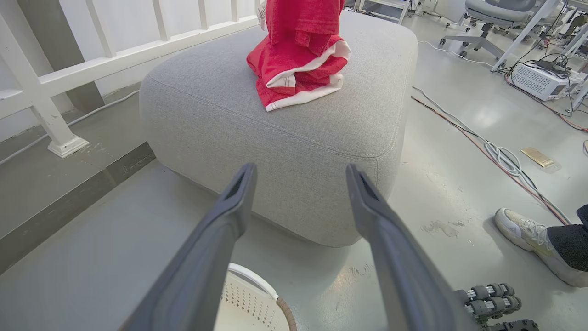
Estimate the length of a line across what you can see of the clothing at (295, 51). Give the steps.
Actual size ≈ 17.9 cm
Edge pixels: (246, 58), (347, 45)
Apparent size = sqrt((347 - 246)^2 + (58 - 45)^2) = 102 px
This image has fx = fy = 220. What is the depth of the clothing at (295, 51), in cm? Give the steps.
Distance = focal length * actual size / apparent size = 220 * 17.9 / 102 = 38.6 cm
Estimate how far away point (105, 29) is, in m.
0.555
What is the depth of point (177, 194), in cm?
61.4
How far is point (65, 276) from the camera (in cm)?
43.0
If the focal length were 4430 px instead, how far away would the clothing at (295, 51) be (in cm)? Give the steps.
Distance = focal length * actual size / apparent size = 4430 * 17.9 / 102 = 777.4 cm
